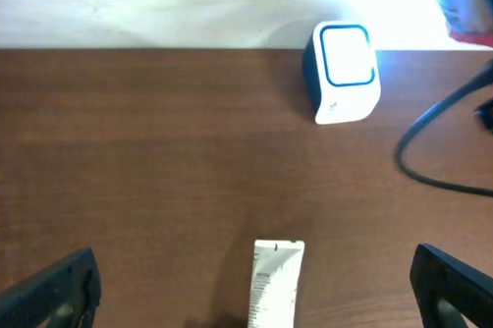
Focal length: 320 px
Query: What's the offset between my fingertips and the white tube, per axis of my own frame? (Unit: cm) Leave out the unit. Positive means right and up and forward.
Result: 1.1, -21.5, 15.8
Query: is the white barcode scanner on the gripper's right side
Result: Yes.
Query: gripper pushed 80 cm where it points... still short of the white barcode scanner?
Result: No.
